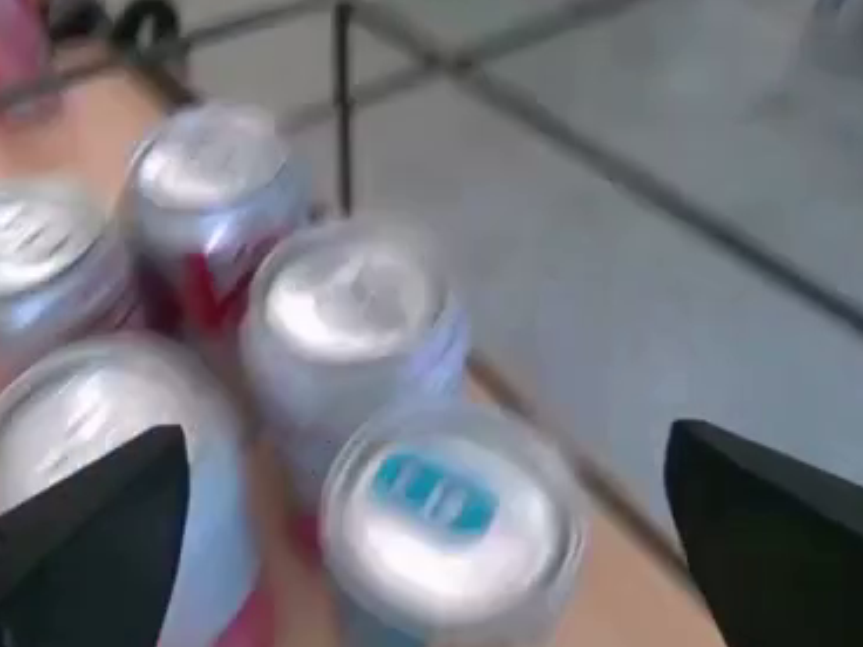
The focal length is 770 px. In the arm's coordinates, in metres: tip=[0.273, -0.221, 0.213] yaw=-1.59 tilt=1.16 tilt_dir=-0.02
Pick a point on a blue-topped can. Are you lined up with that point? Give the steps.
Blue-topped can: pixel (446, 530)
Spot straight below the gripper: (406, 603)
Offset right in the image ≈ 0.008 m
Offset up in the image ≈ 0.014 m
Image right, in the arm's axes = (cos(yaw), sin(yaw)) = (cos(-1.59), sin(-1.59)) = (-0.019, -1.000)
Image up, in the arm's axes = (-sin(yaw), cos(yaw)) = (1.000, -0.019)
Move = offset right × image right + offset up × image up = 0.008 × (-0.019, -1.000) + 0.014 × (1.000, -0.019) = (0.014, -0.008) m
Target = tip + move = (0.273, -0.221) + (0.014, -0.008) = (0.287, -0.229) m
Length of the move = √(0.014² + (-0.008)²) = 0.016 m
Lined up (within 0.02 m)? 0.016 < 0.02, so yes
